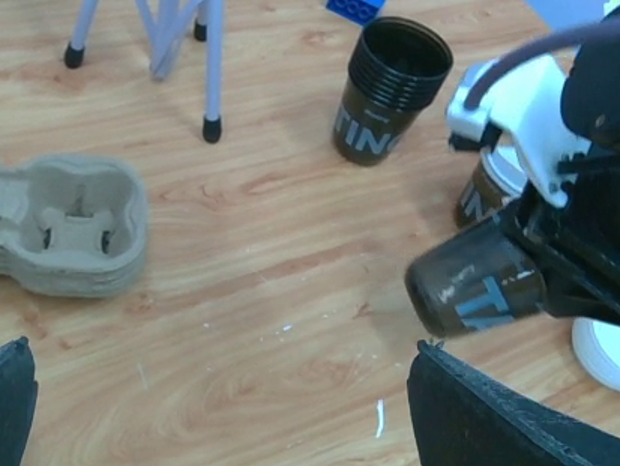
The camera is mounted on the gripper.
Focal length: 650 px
Estimate the distance between the camera and the spot at (195, 283). Answer: 21.9 in
Which is closer to the camera if you compare the spot at (188, 68) and the spot at (11, 122)? Answer: the spot at (11, 122)
What's the camera depth reading for the spot at (86, 98)? Answer: 25.5 in
